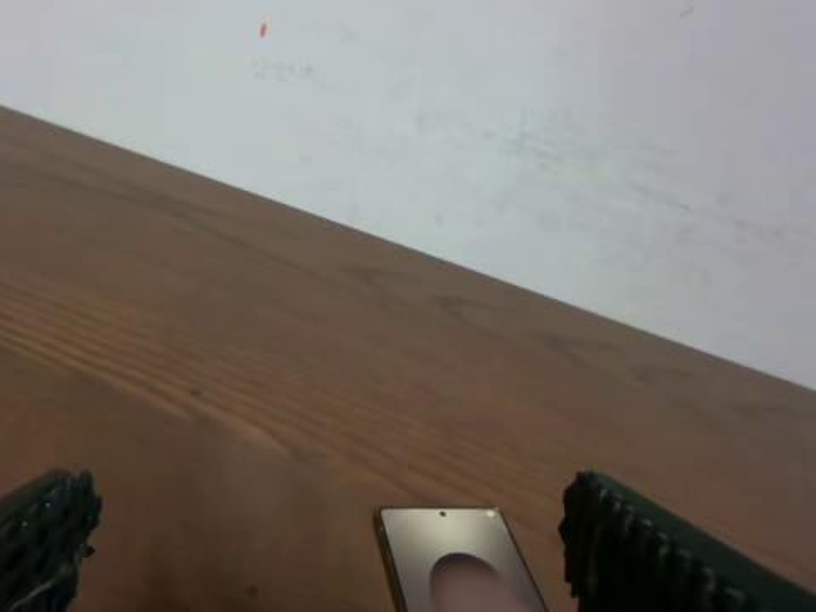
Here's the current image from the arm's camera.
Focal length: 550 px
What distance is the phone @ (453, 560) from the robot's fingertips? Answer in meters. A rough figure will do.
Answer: 0.22 meters
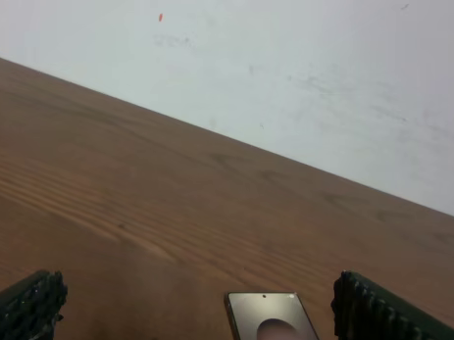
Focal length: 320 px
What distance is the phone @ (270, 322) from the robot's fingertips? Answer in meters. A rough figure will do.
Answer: 0.22 meters
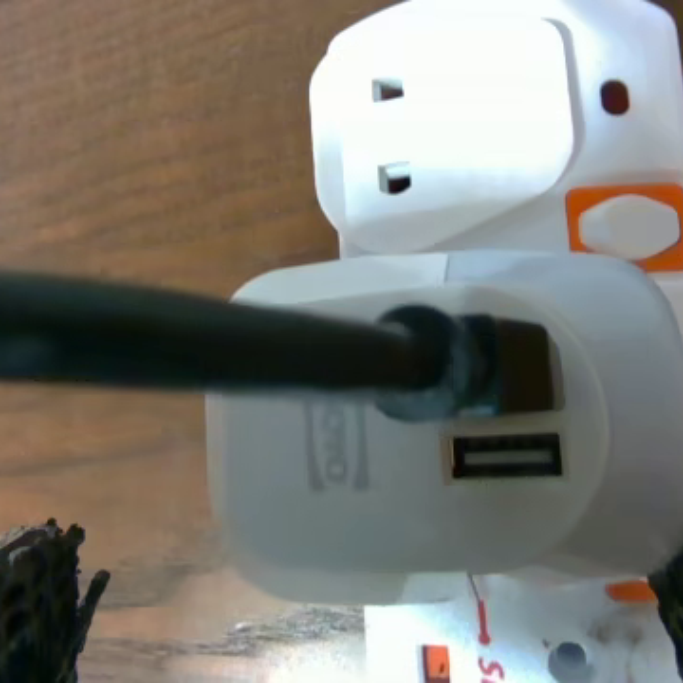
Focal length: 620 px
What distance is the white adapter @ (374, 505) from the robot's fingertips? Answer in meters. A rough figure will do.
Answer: 0.02 meters
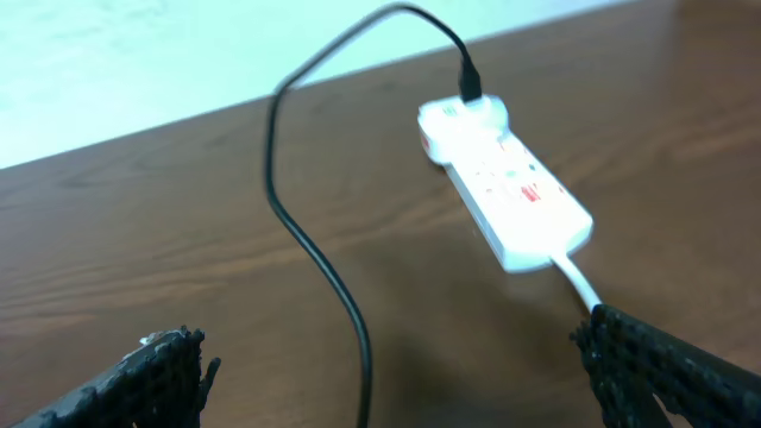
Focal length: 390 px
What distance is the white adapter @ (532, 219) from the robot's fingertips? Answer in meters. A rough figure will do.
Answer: 0.19 meters
